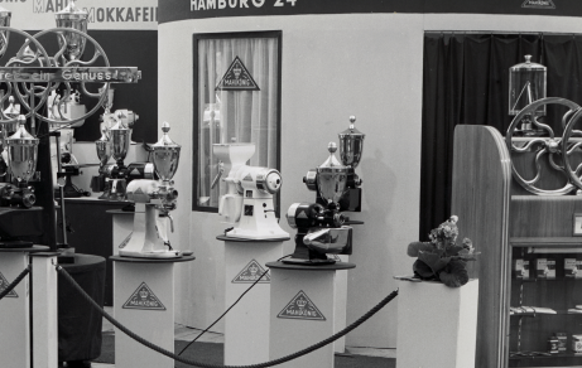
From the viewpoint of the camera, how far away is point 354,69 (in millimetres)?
7989

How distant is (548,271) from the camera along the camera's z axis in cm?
682

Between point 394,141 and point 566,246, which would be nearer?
point 566,246

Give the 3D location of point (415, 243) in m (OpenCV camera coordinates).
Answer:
(0.50, 0.24, 5.09)

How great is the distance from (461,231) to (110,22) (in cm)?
490

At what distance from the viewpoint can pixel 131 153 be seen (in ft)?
35.0

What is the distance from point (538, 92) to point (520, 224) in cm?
120

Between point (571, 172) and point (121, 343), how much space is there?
2.58m

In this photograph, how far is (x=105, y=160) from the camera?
32.0ft

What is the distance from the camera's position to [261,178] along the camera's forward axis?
23.0ft

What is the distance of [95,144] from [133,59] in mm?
842

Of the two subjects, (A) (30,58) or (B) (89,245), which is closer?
(A) (30,58)

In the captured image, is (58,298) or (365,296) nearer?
(58,298)

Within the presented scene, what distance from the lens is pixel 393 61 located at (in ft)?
26.1

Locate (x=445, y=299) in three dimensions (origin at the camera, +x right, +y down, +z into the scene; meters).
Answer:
(0.62, 0.47, 5.08)

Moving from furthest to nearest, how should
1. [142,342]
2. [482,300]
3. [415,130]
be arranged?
[415,130] > [482,300] > [142,342]

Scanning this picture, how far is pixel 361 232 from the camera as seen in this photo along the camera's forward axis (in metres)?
8.02

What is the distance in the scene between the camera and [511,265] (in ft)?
21.9

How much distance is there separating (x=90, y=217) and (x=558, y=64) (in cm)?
354

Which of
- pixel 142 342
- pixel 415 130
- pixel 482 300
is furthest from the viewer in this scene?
pixel 415 130

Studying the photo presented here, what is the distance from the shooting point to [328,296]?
5.58 meters

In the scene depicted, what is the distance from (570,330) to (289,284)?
80.1 inches

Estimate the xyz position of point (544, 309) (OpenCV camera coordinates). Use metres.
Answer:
(1.37, 0.68, 6.85)
